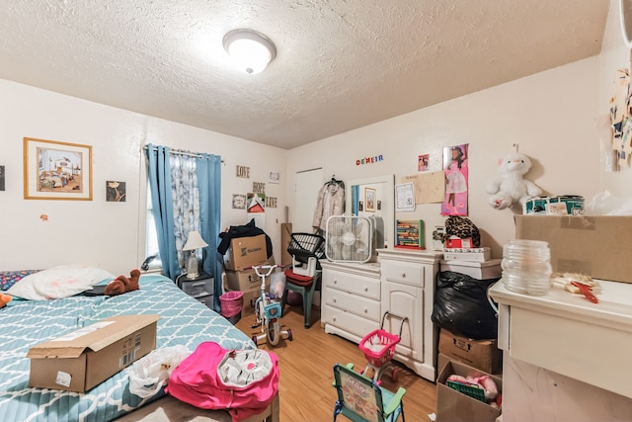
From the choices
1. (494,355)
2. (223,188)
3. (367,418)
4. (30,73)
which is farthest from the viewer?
(223,188)

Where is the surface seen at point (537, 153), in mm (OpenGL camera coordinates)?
(1679, 434, -1848)

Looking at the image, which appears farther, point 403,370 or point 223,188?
point 223,188

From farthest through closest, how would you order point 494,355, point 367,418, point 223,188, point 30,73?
point 223,188, point 30,73, point 494,355, point 367,418

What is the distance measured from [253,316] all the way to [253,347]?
1.94 metres

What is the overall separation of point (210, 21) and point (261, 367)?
1798 mm

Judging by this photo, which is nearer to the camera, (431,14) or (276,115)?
(431,14)

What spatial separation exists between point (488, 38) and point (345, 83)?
0.97 m

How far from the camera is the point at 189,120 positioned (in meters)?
2.83

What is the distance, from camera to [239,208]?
11.3ft

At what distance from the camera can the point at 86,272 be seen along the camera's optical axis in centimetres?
211

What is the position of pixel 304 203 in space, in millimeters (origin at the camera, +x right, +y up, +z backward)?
(-173, 120, -3717)

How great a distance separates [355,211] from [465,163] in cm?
128

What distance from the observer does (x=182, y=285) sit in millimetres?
2664

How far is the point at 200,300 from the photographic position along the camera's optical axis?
2.76 metres

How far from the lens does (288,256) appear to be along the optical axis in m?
3.90

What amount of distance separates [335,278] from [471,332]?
1334mm

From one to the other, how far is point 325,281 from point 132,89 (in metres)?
2.61

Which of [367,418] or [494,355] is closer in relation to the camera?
[367,418]

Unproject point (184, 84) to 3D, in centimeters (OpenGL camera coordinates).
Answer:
(-110, 106, -204)

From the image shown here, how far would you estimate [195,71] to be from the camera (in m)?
1.85

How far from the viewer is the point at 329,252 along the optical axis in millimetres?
2861

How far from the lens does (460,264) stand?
6.14 feet
